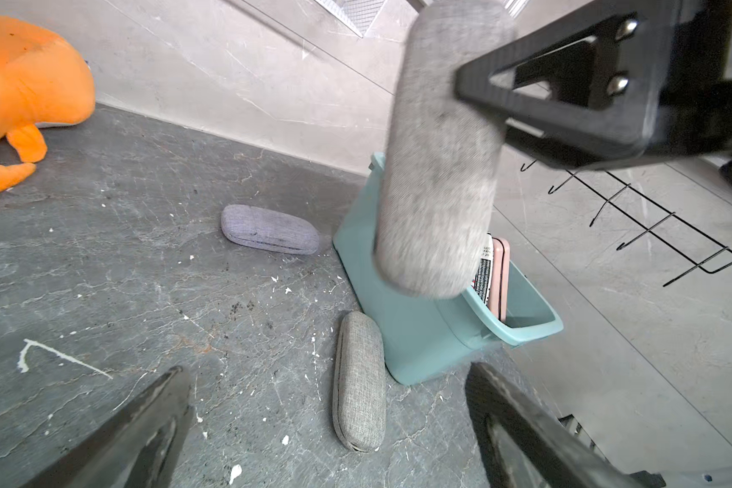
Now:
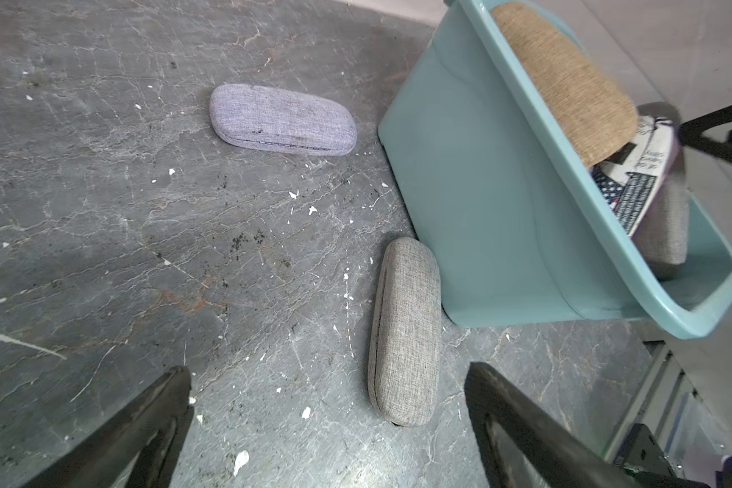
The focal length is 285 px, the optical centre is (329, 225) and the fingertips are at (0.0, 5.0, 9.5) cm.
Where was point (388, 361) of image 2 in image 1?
[347, 393]
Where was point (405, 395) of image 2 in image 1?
[361, 418]
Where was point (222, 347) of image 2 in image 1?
[223, 382]
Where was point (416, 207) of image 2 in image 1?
[362, 294]
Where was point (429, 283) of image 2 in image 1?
[374, 342]
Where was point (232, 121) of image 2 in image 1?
[237, 226]
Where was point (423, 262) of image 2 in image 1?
[369, 327]
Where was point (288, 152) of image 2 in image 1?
[271, 250]
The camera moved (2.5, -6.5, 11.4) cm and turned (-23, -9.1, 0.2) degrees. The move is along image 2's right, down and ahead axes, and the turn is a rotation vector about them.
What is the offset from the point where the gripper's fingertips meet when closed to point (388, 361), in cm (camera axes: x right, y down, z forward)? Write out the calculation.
Match in image 1: (347, 393)
Lens distortion: small
With the camera's turn undone = (347, 393) rotated by (23, 9.1, -0.2) degrees = (389, 264)
Parallax in y = 264 − 361 = -97 px
Pixels from centre = 264 − 225 = 39 px
Depth = (focal length × move down − pixels from centre × move ahead) ÷ parallax = (285 × (-6.5) − 39 × 11.4) ÷ (-97) = (-1852.5 − 444.6) ÷ (-97) = -2297.1 ÷ (-97) = 23.7 cm
Right of the camera ≈ 4.9 cm
Down from the camera ≈ 10.6 cm
Offset = (right, down, depth) − fingertips = (4.9, 10.6, 23.7) − (0.0, 5.0, 9.5) = (4.9, 5.6, 14.2) cm
Would the fingertips close on that exact spot? no
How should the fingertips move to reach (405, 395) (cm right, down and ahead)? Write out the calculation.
Match in image 1: (361, 418)
Lens distortion: small
With the camera's turn undone = (361, 418) rotated by (23, 9.1, -0.2) degrees = (400, 284)
Parallax in y = 284 − 395 = -111 px
Pixels from centre = 284 − 225 = 59 px
Depth = (focal length × move down − pixels from centre × move ahead) ÷ parallax = (285 × (-6.5) − 59 × 11.4) ÷ (-111) = (-1852.5 − 672.6) ÷ (-111) = -2525.1 ÷ (-111) = 22.7 cm
Right of the camera ≈ 6.0 cm
Down from the camera ≈ 12.7 cm
Offset = (right, down, depth) − fingertips = (6.0, 12.7, 22.7) − (0.0, 5.0, 9.5) = (6.0, 7.7, 13.2) cm
Would the fingertips close on that exact spot? no
